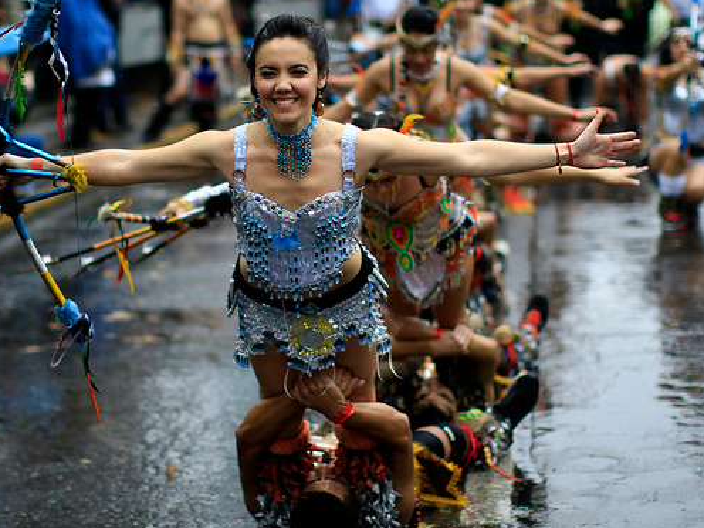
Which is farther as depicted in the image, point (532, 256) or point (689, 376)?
point (532, 256)

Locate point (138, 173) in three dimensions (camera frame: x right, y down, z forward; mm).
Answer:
(-703, -296, 4115)

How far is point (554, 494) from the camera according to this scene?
4995 millimetres

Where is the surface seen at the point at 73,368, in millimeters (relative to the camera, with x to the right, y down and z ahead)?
(-1557, 582, 6986)

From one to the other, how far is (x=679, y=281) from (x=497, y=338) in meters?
2.61

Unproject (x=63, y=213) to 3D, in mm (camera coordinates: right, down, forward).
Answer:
(-2707, -472, 11710)

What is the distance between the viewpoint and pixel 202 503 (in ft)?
16.7

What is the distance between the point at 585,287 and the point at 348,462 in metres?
4.15

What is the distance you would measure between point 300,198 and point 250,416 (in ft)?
2.65

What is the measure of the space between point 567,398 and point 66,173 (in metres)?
3.06

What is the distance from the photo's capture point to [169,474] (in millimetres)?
5385

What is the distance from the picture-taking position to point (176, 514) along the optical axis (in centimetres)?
497

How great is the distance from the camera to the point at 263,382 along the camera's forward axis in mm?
4370

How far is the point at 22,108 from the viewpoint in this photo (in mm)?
4111

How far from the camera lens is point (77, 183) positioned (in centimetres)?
405

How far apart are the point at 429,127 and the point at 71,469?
9.05 ft

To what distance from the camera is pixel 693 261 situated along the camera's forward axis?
29.3ft

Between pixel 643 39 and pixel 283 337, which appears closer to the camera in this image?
pixel 283 337

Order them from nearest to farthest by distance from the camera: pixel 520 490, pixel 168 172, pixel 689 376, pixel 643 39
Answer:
pixel 168 172 → pixel 520 490 → pixel 689 376 → pixel 643 39

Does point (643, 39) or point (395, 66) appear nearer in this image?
point (395, 66)

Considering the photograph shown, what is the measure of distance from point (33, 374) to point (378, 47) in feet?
16.9

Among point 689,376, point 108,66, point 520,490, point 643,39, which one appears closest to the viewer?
point 520,490

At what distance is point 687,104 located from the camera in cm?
1024
